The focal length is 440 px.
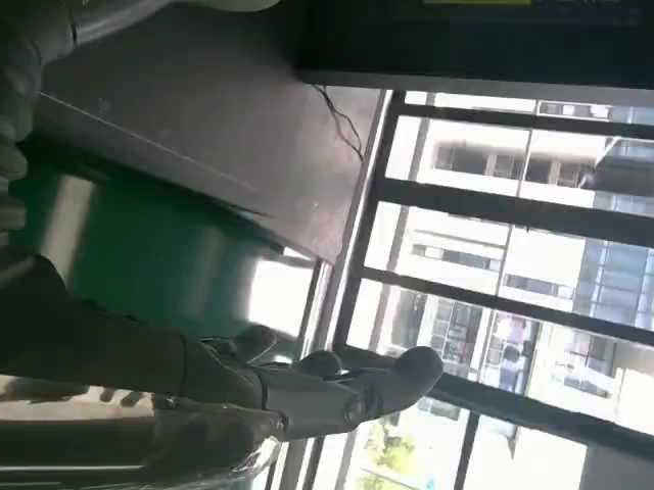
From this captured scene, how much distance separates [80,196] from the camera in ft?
0.94

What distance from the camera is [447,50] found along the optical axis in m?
0.37

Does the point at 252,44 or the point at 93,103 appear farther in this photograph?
the point at 252,44

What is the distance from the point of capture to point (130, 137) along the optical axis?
262 mm

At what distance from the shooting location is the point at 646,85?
319 millimetres

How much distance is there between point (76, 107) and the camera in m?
0.23

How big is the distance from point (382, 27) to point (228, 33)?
0.15 meters

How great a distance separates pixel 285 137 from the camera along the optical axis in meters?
0.46

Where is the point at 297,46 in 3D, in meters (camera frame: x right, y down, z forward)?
(-0.029, -0.195, 0.433)

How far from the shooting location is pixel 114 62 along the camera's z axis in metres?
0.24

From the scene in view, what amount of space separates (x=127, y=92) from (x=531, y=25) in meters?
0.30

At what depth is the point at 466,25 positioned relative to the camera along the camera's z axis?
1.197 ft

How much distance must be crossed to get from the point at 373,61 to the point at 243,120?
0.13 metres

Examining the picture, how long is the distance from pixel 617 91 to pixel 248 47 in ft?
0.93

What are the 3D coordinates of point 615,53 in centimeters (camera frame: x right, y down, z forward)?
(21.5, -14.3, 32.6)

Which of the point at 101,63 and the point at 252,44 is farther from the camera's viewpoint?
the point at 252,44

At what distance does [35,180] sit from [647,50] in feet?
1.38

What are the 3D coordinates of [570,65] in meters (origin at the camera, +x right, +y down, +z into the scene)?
(0.187, -0.138, 0.337)

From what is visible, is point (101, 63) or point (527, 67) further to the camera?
point (527, 67)

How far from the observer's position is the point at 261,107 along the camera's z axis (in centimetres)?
39.6

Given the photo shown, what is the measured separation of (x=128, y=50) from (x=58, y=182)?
0.305 feet
